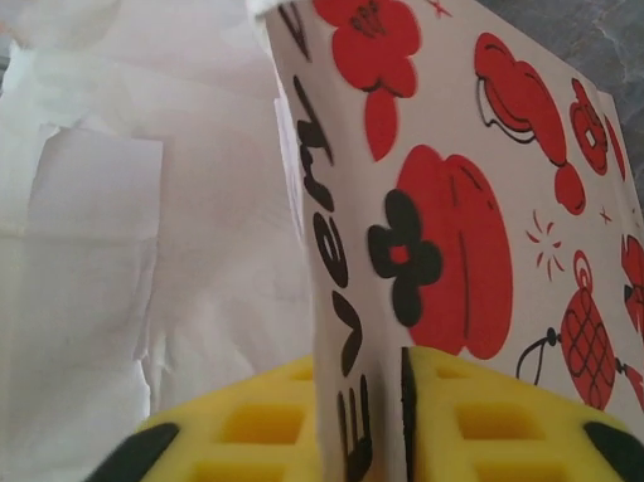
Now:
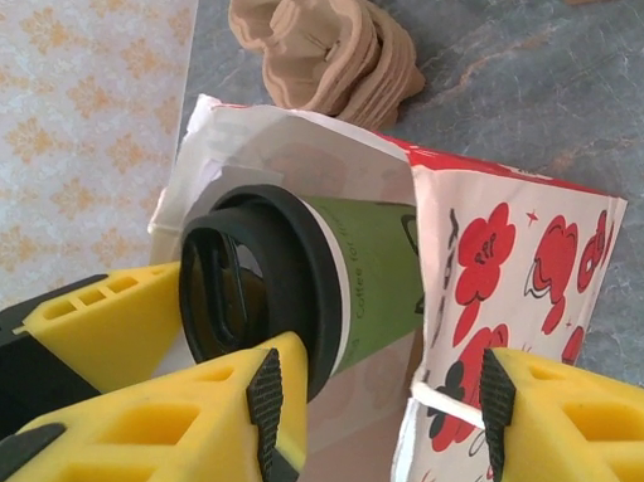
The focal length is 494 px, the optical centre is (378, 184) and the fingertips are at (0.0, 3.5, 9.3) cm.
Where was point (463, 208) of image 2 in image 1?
out of view
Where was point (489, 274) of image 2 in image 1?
[393, 60]
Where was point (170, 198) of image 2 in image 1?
out of view
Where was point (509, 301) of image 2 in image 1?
[458, 121]
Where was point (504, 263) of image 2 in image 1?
[416, 56]
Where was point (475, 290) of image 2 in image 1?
[375, 73]
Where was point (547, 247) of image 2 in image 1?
[493, 68]
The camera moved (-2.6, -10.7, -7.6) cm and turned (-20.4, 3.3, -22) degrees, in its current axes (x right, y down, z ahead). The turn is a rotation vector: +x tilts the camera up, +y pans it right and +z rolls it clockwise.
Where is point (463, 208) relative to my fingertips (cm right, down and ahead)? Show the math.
In image 1: out of view, so can't triangulate
Estimated depth ~ 16.0 cm
Right of the camera = (x - centre x) * depth / focal length = (463 - 378) * 16.0 / 494 = 2.8 cm
Down from the camera = (y - centre y) * depth / focal length = (208 - 184) * 16.0 / 494 = 0.8 cm
From the fingertips = (right, down, depth) - fingertips = (2.8, 0.8, 16.0) - (0.0, 3.5, 9.3) = (2.8, -2.7, 6.7) cm
If I closed now, would that point be between the fingertips? no
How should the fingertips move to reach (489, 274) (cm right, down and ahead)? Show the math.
In image 1: (393, 60)
Lens distortion: small
Without the rotation = (393, 60) rotated by (20.4, -3.3, 22) degrees = (455, -137)
Parallax in y = -137 - 274 = -411 px
Pixels from centre = -137 - 184 = -321 px
Depth = (focal length * move down - pixels from centre * move ahead) / parallax = (494 * (-10.7) - (-321) * (-7.6)) / (-411) = (-5285.8 - 2439.6) / (-411) = -7725.4 / (-411) = 18.8 cm
Right of the camera = (x - centre x) * depth / focal length = (489 - 378) * 18.8 / 494 = 4.2 cm
Down from the camera = (y - centre y) * depth / focal length = (274 - 184) * 18.8 / 494 = 3.4 cm
From the fingertips = (right, down, depth) - fingertips = (4.2, 3.4, 18.8) - (0.0, 3.5, 9.3) = (4.2, -0.1, 9.5) cm
If I closed now, would that point be between the fingertips? no
